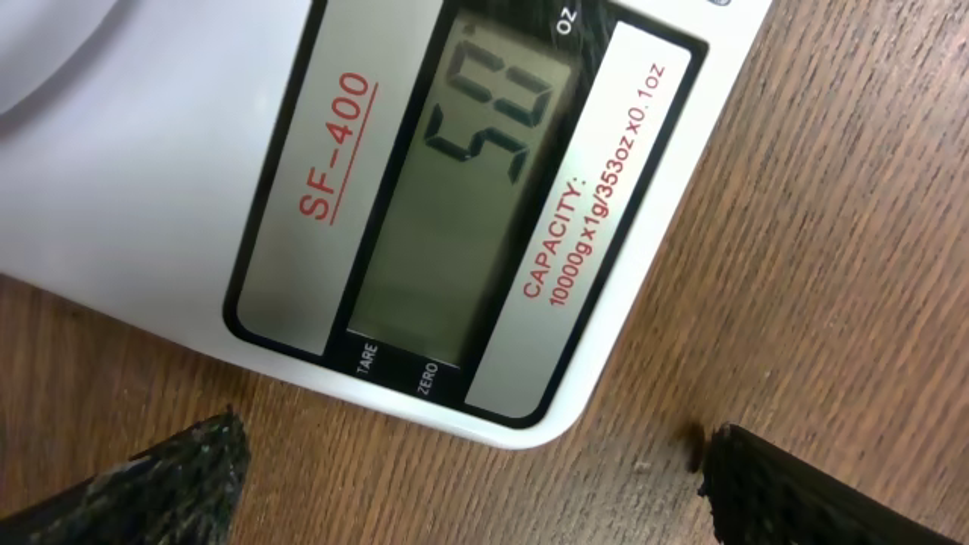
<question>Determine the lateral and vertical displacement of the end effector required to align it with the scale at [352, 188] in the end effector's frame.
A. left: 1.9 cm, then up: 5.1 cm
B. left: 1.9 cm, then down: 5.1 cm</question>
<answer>A</answer>
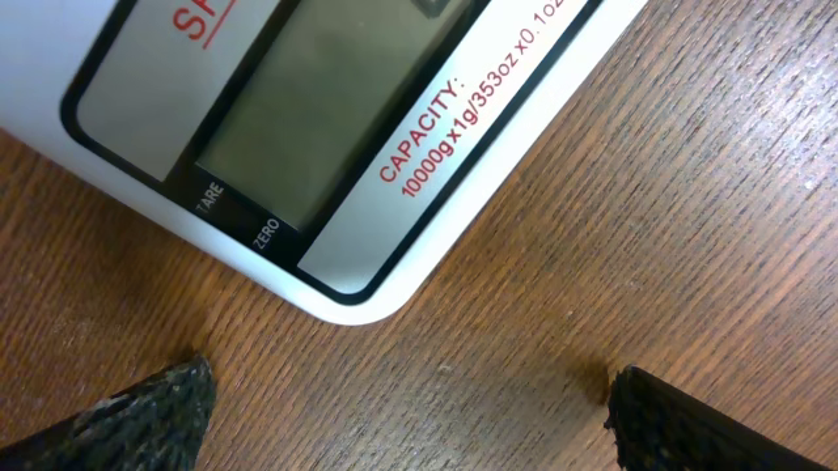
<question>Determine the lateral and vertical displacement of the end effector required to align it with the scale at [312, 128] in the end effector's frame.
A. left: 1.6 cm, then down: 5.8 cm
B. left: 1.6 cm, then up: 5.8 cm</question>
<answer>B</answer>
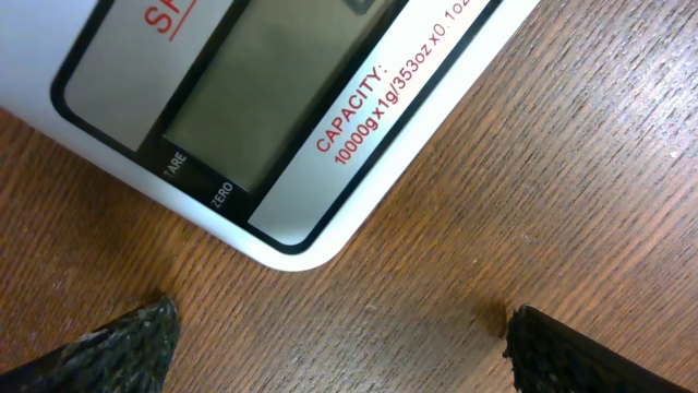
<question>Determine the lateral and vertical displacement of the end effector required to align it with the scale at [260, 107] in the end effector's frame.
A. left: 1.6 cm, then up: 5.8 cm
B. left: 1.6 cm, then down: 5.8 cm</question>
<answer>A</answer>
